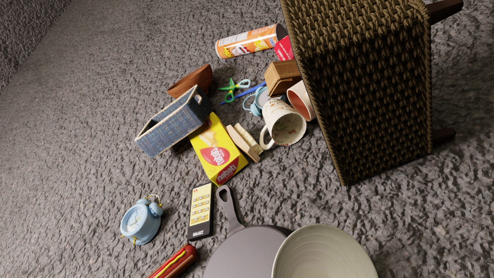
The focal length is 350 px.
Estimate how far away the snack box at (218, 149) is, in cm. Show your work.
Opposite edges: (200, 127), (232, 176)
Actual size across the line of sight ≈ 14.5 cm
Size in the image = √((232 − 200)² + (176 − 127)²) = 59 px
Depth = focal length × actual size / size in the image = 350 × 14.5 / 59 = 86.0 cm
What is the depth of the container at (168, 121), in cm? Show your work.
Opposite edges: (140, 148), (208, 97)
Actual size across the line of sight ≈ 22.6 cm
Size in the image = √((208 − 140)² + (148 − 97)²) = 85 px
Depth = focal length × actual size / size in the image = 350 × 22.6 / 85 = 93.1 cm
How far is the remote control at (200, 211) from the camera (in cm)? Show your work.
Opposite edges: (201, 184), (199, 239)
Actual size across the line of sight ≈ 12.2 cm
Size in the image = √((201 − 199)² + (239 − 184)²) = 55 px
Depth = focal length × actual size / size in the image = 350 × 12.2 / 55 = 77.6 cm
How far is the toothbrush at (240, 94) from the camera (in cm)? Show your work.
Opposite edges: (220, 104), (265, 82)
Actual size across the line of sight ≈ 13.7 cm
Size in the image = √((265 − 220)² + (104 − 82)²) = 50 px
Depth = focal length × actual size / size in the image = 350 × 13.7 / 50 = 95.9 cm
